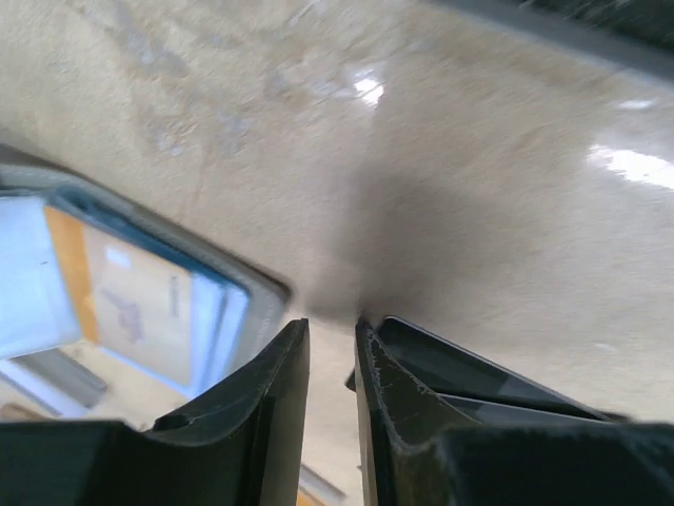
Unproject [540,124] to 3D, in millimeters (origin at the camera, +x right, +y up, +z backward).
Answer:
(39, 24, -85)

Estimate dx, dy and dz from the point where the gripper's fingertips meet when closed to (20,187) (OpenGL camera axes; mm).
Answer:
(-100, 47, 0)

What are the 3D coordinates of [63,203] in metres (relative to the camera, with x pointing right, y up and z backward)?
(-0.088, 0.016, -0.148)

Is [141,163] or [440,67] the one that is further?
[141,163]

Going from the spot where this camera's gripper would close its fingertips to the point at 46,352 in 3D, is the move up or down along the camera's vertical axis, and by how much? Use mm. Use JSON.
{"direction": "down", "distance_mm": 34}

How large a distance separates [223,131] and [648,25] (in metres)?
0.09

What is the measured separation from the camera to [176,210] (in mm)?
143

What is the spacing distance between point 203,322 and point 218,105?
3.22 inches

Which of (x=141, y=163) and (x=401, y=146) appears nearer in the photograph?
(x=401, y=146)

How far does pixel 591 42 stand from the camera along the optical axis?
79mm

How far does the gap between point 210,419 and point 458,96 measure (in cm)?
7.3

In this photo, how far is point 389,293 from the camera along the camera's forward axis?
0.436 ft

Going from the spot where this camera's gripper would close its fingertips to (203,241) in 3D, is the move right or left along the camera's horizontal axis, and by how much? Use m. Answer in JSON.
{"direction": "left", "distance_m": 0.041}

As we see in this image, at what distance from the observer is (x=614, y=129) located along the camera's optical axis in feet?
0.26

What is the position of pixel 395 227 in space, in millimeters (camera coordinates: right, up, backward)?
(15, 7, -115)

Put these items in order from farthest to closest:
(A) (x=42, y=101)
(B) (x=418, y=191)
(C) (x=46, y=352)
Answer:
1. (C) (x=46, y=352)
2. (A) (x=42, y=101)
3. (B) (x=418, y=191)

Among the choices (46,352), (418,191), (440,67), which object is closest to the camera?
(440,67)

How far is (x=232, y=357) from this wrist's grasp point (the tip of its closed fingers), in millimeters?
50

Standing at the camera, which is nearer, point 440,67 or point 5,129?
point 440,67

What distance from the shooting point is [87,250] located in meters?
0.16

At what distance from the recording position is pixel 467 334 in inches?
5.21

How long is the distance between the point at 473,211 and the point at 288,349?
56mm

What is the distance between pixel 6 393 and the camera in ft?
1.32

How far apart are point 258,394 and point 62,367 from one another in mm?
246

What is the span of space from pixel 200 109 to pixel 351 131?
3.9cm

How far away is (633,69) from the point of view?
0.243 ft

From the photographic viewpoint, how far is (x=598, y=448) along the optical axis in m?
0.03
